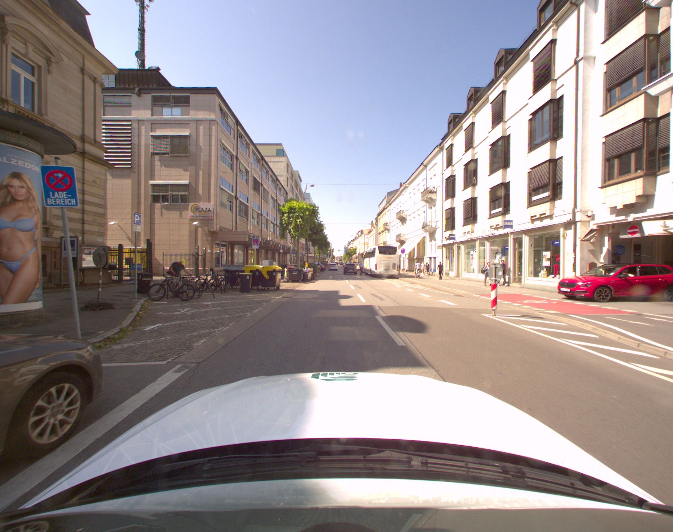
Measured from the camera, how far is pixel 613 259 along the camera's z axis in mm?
14484

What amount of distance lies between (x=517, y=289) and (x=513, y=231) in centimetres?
465

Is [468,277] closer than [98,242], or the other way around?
[98,242]

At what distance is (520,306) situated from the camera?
35.4ft

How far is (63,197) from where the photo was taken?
445 centimetres

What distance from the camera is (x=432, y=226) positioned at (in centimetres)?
3415

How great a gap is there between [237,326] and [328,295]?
7.23 meters

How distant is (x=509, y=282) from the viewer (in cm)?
1955

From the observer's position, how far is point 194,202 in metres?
25.4

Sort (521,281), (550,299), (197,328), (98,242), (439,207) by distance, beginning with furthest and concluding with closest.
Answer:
(439,207)
(521,281)
(98,242)
(550,299)
(197,328)

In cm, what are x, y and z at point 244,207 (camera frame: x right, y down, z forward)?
(-1119, -698, 3432)

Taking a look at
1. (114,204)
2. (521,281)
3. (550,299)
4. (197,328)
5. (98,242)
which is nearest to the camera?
(197,328)

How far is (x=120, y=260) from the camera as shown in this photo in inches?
989

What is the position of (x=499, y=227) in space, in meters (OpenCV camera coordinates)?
(11.88, -2.81, 21.13)

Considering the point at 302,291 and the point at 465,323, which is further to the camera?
the point at 302,291

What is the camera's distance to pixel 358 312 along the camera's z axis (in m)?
8.54

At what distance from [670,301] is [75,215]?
2626 cm

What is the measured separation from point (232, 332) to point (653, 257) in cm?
1929

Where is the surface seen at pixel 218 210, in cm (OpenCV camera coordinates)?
(-1125, -522, 2700)

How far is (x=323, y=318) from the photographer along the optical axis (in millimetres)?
7906

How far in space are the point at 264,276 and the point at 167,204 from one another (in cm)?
1594

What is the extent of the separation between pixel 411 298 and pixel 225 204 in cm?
2298

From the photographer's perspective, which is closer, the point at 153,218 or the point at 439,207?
the point at 153,218
